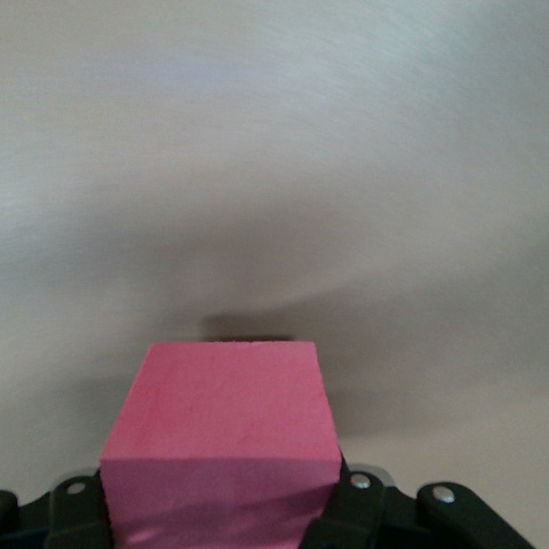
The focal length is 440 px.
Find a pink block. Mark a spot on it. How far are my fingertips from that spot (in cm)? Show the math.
Where the fingertips would meet: at (229, 437), depth ≈ 16.4 cm
Pink block: at (222, 454), depth ≈ 10.8 cm
Forward = object depth - fingertip depth = 10.8 - 16.4 = -5.6 cm
Right of the fingertips ≈ 0.2 cm
Down from the fingertips ≈ -1.6 cm
Total distance = √(forward² + right² + down²) = √((-5.6)² + 0.2² + (-1.6)²) = 5.8 cm
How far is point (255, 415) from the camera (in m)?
0.123
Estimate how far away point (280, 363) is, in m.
0.148
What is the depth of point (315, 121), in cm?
15.5
